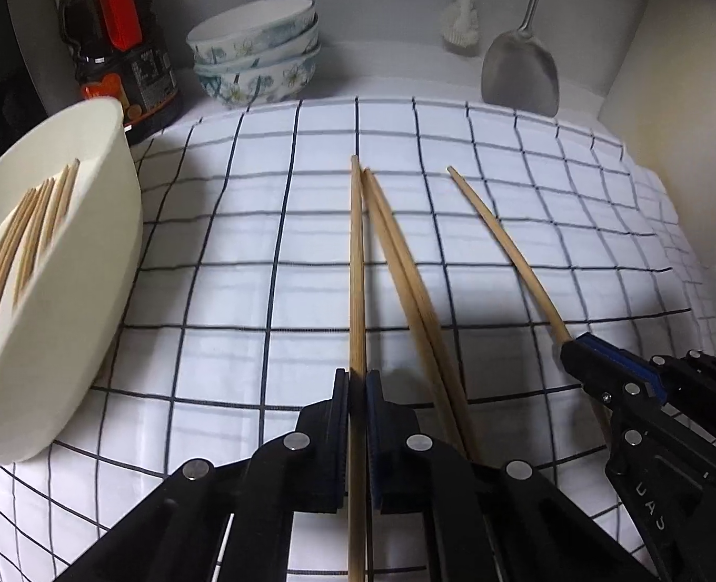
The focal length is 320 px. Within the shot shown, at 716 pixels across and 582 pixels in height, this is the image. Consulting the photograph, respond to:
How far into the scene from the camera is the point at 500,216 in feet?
0.660

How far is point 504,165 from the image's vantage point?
22.7cm

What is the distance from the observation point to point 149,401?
0.432ft

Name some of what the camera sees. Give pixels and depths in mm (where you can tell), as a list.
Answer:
- dark bottle (120, 51)
- white cloth (231, 283): 168 mm
- cream bowl (93, 273): 111 mm
- silver spatula (520, 71): 225 mm

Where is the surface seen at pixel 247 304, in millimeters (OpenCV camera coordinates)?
(-57, 7, 162)

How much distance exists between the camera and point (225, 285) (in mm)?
167

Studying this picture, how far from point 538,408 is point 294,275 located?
0.484 ft

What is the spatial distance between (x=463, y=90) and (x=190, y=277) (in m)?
0.345

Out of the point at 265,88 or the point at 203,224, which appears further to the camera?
the point at 265,88

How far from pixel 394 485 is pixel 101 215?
0.513 feet

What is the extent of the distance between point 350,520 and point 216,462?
0.065 meters

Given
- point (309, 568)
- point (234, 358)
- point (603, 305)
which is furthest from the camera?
point (603, 305)

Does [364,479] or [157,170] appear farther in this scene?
[157,170]

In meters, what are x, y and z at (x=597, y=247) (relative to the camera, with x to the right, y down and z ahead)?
(0.180, -0.034, 0.193)

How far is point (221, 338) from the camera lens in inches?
5.98

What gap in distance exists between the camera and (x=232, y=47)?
0.178m

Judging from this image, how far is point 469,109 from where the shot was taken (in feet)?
0.770

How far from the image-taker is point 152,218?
0.191 m
